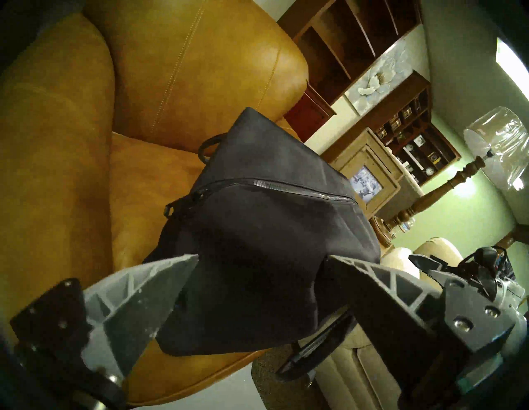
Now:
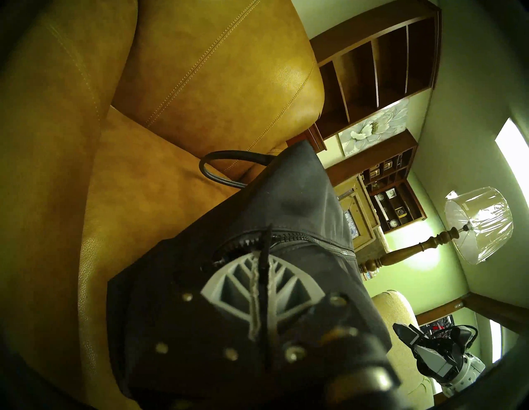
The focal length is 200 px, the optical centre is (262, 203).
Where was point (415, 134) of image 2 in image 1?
[424, 73]
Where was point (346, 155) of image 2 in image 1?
[361, 113]
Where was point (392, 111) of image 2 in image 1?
[392, 56]
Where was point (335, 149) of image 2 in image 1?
[347, 111]
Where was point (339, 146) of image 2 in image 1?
[350, 106]
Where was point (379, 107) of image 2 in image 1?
[376, 56]
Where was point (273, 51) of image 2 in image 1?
[236, 39]
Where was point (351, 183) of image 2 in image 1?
[363, 138]
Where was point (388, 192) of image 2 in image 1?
[416, 140]
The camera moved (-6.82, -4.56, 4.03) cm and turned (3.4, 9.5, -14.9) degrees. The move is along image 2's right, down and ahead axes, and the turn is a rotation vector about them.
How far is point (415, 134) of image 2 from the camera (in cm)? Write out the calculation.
Match in image 1: (424, 73)
Lens distortion: too large to triangulate
Depth ≈ 319.6 cm
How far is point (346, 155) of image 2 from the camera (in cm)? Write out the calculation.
Match in image 1: (361, 113)
Lens distortion: too large to triangulate
Depth ≈ 324.4 cm
